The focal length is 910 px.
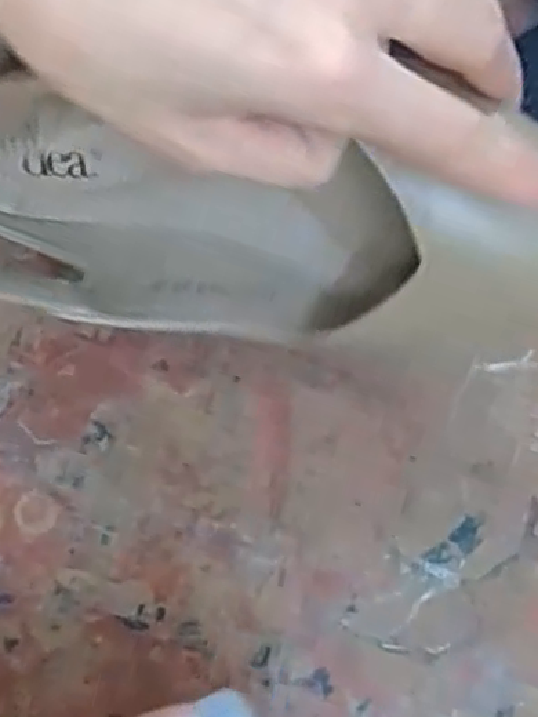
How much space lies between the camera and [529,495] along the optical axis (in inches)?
13.29

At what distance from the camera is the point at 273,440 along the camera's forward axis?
0.341 metres

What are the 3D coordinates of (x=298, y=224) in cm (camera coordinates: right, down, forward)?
(1.0, -4.4, 30.1)

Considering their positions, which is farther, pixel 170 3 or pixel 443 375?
pixel 443 375

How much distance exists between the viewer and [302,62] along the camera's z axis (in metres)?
0.190

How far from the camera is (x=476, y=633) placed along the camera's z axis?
32.6 centimetres

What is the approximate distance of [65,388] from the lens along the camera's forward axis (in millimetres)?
344

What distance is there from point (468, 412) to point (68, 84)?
0.644ft

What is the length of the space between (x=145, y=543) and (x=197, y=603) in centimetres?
2.9

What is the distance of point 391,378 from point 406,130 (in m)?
0.150

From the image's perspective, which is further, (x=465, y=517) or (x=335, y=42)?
(x=465, y=517)

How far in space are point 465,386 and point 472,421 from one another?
1.3 centimetres

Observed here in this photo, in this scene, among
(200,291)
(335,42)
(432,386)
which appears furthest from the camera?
(432,386)

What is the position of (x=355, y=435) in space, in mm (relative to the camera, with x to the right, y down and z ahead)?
(32, 29, 339)

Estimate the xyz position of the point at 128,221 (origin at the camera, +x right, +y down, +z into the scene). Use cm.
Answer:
(-5.0, -4.8, 32.2)

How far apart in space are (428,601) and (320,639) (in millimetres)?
41

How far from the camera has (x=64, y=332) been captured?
0.349 meters

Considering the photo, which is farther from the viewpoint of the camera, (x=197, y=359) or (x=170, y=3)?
(x=197, y=359)

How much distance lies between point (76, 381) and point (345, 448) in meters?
0.105

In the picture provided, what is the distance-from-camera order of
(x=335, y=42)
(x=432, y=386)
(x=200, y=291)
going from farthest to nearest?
(x=432, y=386)
(x=200, y=291)
(x=335, y=42)

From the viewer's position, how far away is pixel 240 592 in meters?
0.327

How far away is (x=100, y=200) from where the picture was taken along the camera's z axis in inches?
12.76

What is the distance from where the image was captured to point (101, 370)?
346 millimetres
